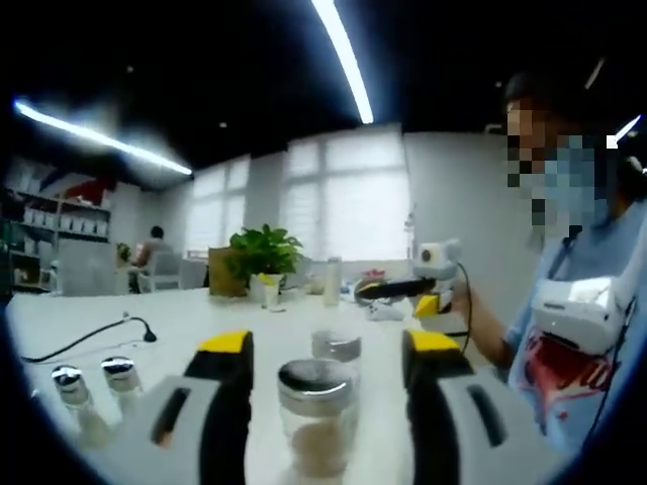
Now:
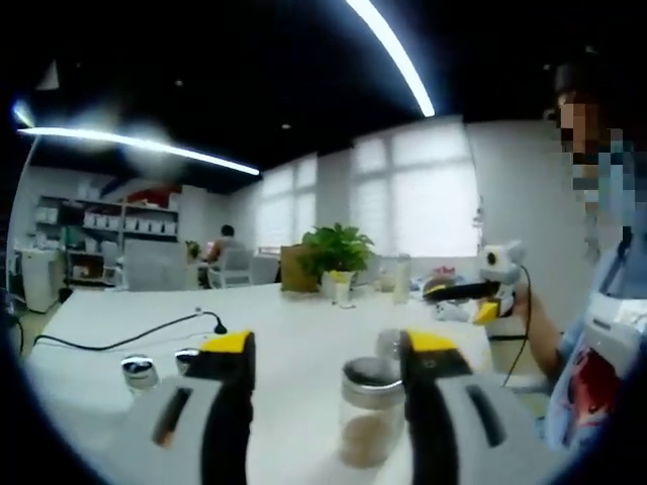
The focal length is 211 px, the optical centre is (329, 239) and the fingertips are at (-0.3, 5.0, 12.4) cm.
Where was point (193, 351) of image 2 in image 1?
[122, 361]
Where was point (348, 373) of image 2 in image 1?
[285, 379]
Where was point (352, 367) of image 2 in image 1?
[289, 371]
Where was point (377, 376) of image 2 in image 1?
[317, 379]
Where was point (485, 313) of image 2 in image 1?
[423, 307]
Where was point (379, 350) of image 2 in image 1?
[316, 351]
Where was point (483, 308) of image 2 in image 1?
[420, 303]
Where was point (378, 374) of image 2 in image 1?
[318, 377]
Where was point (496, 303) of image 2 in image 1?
[436, 296]
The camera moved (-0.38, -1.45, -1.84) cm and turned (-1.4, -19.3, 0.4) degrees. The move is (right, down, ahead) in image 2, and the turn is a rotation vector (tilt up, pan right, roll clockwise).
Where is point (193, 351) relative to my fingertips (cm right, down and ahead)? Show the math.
Same point in image 1: (122, 361)
Lens distortion: too large to triangulate
Depth by eye ≈ 20.2 cm
Right of the camera ≈ -17.5 cm
Down from the camera ≈ 14.4 cm
Offset = (right, down, depth) - fingertips = (-17.5, 14.4, 20.2) - (-0.3, 5.0, 12.4) = (-17.2, 9.4, 7.8) cm
Would closing now pinch that exact spot? no
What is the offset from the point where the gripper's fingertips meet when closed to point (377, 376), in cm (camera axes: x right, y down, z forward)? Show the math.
Same point in image 1: (317, 379)
Lens distortion: too large to triangulate
Depth by eye ≈ 13.9 cm
Right of the camera ≈ 3.8 cm
Down from the camera ≈ 10.8 cm
Offset = (right, down, depth) - fingertips = (3.8, 10.8, 13.9) - (-0.3, 5.0, 12.4) = (4.1, 5.8, 1.5) cm
Would closing now pinch that exact spot? no
